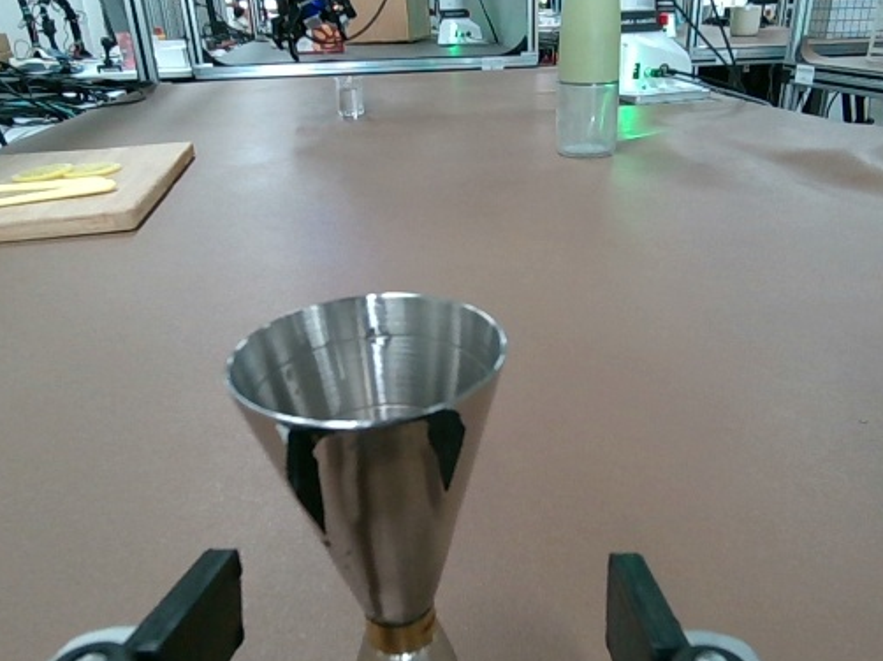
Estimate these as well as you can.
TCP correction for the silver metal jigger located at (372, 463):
0.004 m to the left, then 0.045 m up
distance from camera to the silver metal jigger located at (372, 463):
0.101 m
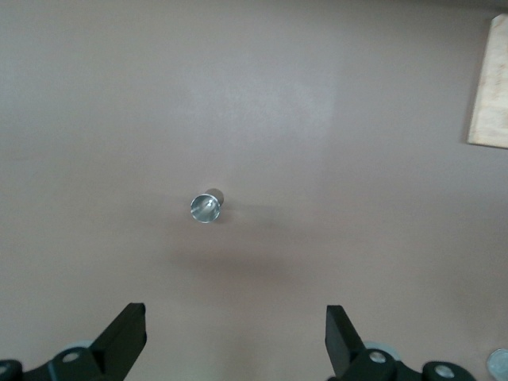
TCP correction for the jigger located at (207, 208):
0.072 m to the left, then 0.007 m up
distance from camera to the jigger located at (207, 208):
0.515 m
